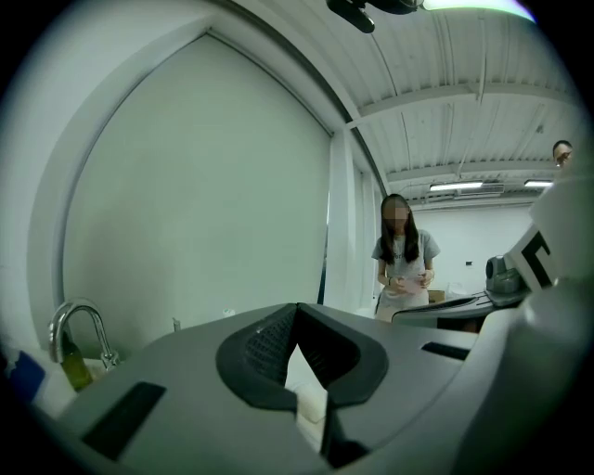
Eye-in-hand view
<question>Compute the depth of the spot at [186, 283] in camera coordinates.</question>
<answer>around 0.453m</answer>
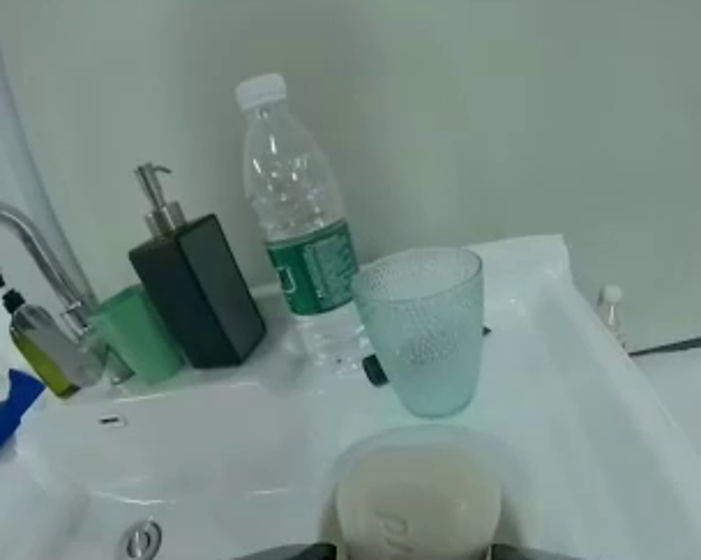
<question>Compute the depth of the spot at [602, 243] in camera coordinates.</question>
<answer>around 0.527m</answer>
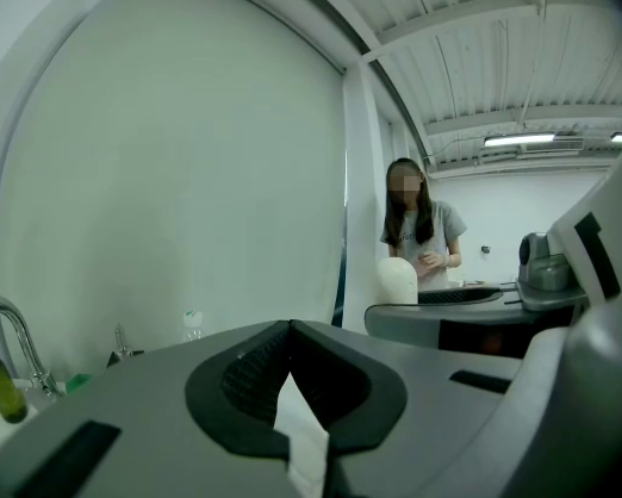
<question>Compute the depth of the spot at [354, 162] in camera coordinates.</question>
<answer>around 1.190m</answer>
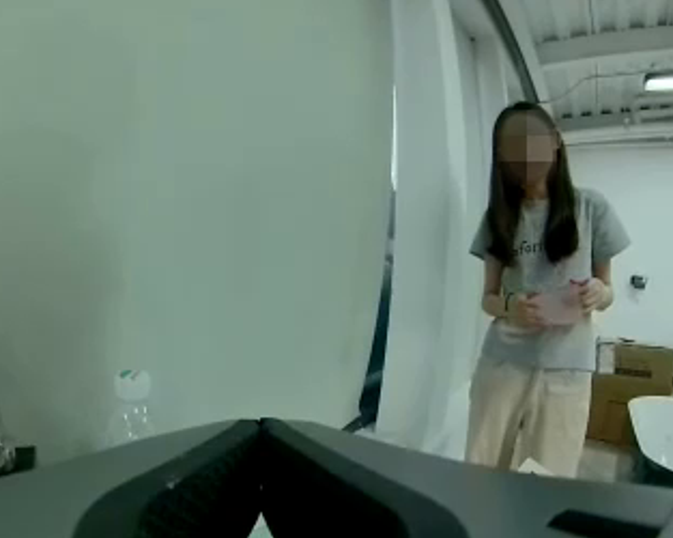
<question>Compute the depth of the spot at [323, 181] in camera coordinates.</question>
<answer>around 0.909m</answer>
